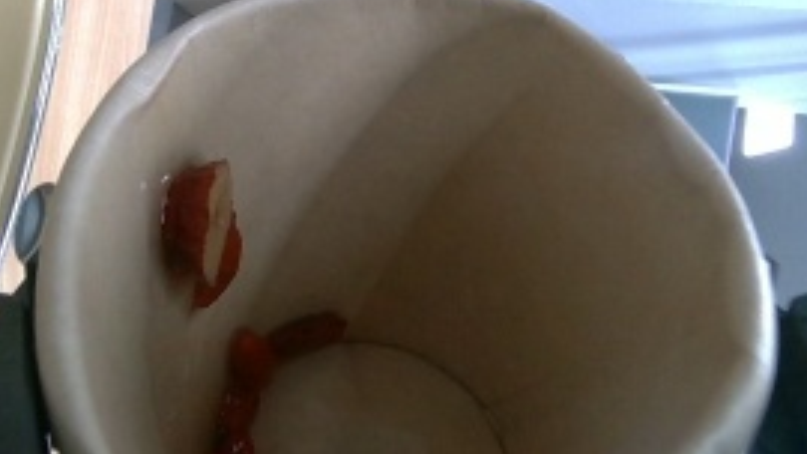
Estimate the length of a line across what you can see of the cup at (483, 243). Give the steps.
Actual size ≈ 7.6 cm
Opposite edges: (43, 243), (757, 243)
Size in pixels = 757 - 43 = 714 px
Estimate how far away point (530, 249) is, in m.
0.10
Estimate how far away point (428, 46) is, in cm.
9.7
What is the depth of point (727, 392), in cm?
6.2
